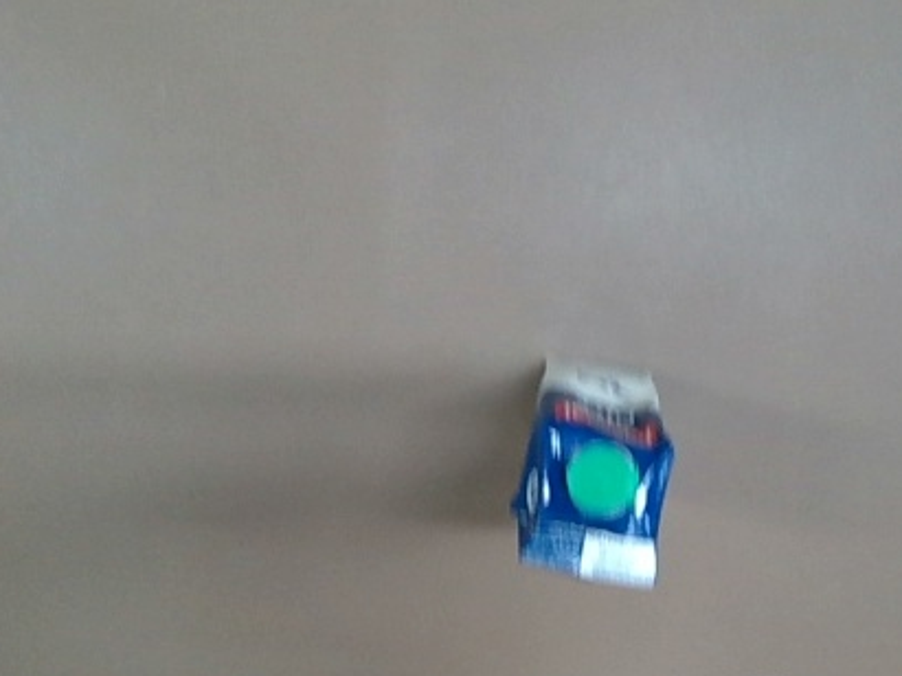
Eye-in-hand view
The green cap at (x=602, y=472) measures 4 centimetres across.
